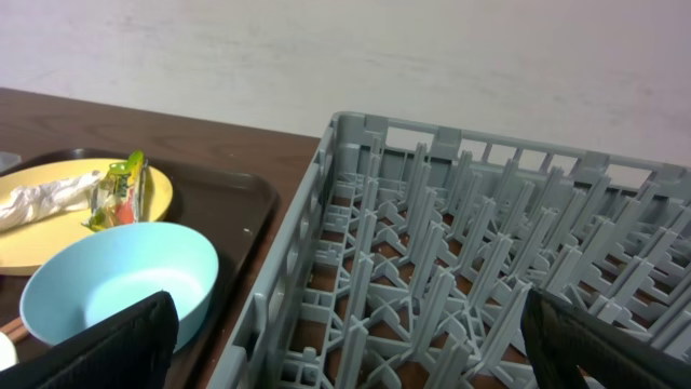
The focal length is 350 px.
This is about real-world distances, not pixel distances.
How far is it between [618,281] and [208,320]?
33.6 centimetres

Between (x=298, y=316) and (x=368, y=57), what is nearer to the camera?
(x=298, y=316)

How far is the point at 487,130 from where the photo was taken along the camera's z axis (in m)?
0.590

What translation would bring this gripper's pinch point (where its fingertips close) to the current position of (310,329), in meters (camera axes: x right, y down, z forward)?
(-0.025, 0.073, 0.183)

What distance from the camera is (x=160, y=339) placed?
0.088 m

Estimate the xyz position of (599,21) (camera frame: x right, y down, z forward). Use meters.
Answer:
(0.366, -0.244, 0.493)

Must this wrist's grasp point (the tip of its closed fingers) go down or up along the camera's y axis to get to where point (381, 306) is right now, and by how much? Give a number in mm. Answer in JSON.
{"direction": "down", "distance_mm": 57}

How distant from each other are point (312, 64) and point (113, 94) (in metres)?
0.362

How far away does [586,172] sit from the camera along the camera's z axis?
0.448m

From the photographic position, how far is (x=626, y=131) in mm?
570

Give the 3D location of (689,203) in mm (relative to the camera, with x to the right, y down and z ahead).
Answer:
(443, 14, 444)

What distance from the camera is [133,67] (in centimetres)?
58.7

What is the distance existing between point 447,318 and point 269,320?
153 millimetres

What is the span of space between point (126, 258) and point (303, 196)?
156 mm

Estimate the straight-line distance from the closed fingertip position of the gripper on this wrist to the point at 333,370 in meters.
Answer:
0.179

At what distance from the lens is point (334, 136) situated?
16.77 inches

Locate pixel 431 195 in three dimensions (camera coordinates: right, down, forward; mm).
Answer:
(81, 2, 317)

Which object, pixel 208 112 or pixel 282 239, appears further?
pixel 208 112

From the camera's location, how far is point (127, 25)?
1.812 ft

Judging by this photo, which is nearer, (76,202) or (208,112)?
(76,202)

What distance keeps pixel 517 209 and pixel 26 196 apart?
49.2 cm

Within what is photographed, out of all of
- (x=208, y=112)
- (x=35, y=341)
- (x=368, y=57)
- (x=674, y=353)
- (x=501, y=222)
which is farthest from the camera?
(x=208, y=112)

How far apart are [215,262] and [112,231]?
0.089 meters

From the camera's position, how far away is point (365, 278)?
0.230 meters

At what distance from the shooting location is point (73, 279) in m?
0.256

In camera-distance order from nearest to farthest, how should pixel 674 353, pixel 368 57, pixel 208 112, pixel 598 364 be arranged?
1. pixel 598 364
2. pixel 674 353
3. pixel 368 57
4. pixel 208 112

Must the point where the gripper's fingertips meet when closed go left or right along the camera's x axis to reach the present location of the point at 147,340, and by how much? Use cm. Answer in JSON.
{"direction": "left", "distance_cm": 4.6}
